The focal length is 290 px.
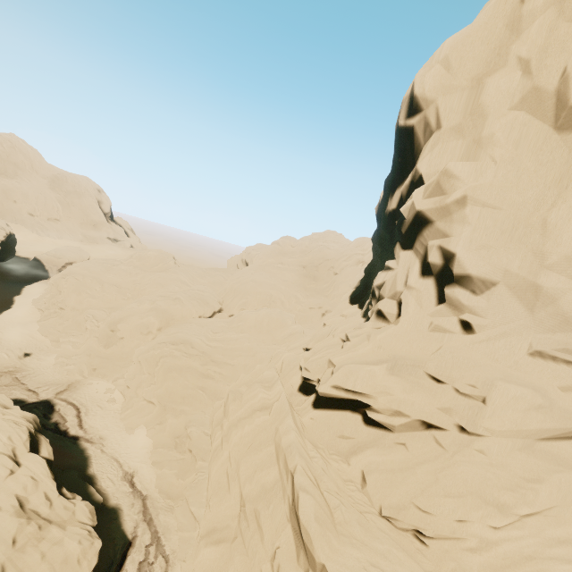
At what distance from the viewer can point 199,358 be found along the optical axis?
3114cm

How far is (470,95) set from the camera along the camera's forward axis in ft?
29.2

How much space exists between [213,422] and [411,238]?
12.8 metres

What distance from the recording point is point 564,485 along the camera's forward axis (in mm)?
8711

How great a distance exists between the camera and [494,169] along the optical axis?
339 inches

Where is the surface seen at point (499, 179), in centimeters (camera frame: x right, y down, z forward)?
(637, -319, 855)

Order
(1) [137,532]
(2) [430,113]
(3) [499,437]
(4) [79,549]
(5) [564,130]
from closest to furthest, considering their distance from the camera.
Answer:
(5) [564,130] < (3) [499,437] < (2) [430,113] < (4) [79,549] < (1) [137,532]

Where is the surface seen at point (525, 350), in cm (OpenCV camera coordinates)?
(778, 211, 930)

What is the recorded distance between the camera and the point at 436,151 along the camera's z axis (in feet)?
31.8

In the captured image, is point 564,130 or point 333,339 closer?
point 564,130

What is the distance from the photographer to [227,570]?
31.9 feet

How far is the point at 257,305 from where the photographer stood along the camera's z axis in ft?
139

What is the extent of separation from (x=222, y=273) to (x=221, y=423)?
139ft

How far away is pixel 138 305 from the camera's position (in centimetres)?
3975

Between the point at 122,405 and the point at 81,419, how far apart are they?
12.7 feet

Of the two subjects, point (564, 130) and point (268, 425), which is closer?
point (564, 130)

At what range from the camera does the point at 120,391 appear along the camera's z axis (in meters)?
34.7

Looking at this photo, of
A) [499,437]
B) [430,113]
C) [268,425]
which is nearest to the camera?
[499,437]

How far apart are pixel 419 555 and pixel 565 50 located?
1457 cm

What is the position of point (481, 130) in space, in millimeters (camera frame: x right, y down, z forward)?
(6023, -4810, 8820)

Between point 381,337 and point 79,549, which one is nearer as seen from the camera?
point 381,337

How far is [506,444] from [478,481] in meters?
1.57

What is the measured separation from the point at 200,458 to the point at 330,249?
1383 inches
